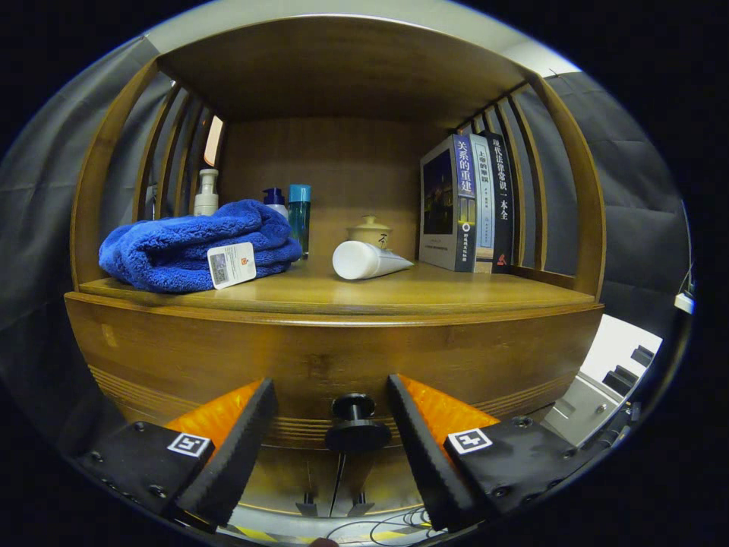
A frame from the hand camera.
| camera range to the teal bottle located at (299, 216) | 16in |
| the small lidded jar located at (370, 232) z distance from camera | 17in |
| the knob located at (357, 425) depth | 4in |
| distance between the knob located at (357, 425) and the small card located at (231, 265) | 6in |
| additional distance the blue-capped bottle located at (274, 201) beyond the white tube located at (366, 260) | 7in |
